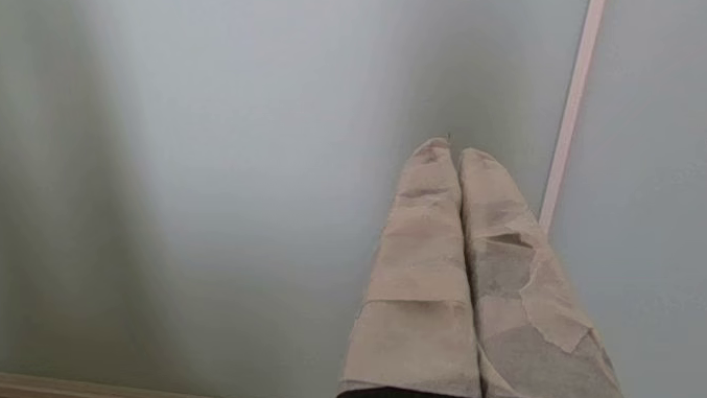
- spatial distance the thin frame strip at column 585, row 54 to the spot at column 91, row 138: 45.5cm
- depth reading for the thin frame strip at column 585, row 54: 54.0cm
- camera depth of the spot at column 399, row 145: 60.8cm
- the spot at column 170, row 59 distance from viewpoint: 59.0cm
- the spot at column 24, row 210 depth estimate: 70.6cm
